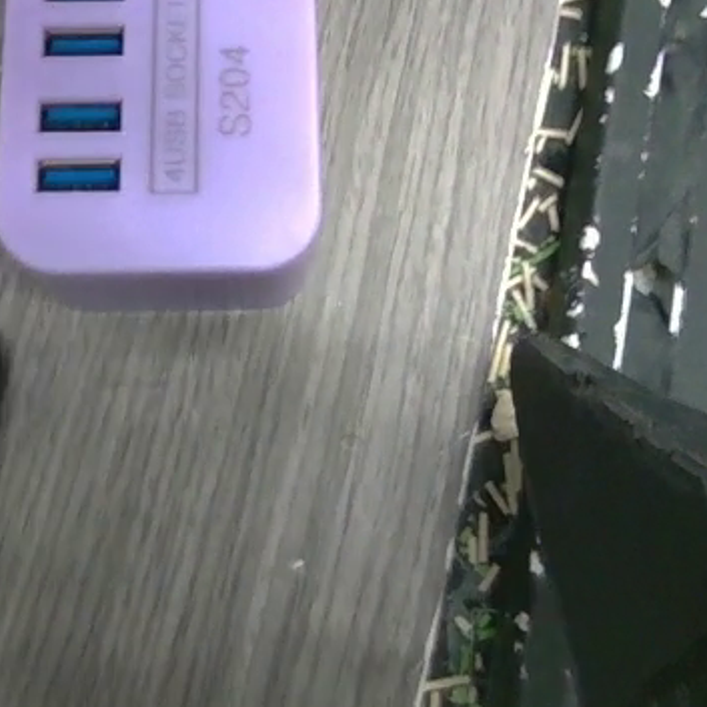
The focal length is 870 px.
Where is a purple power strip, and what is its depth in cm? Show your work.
Location: (155, 175)
Edges: (5, 30), (315, 47)
Size in the image = √((315 − 5)² + (47 − 30)²) = 310 px
Real size ≈ 4.8 cm
Distance from the camera = focal length × real size / size in the image = 870 × 4.8 / 310 = 13.5 cm
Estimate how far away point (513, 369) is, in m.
0.149
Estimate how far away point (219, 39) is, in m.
0.133
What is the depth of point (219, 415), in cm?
15.0
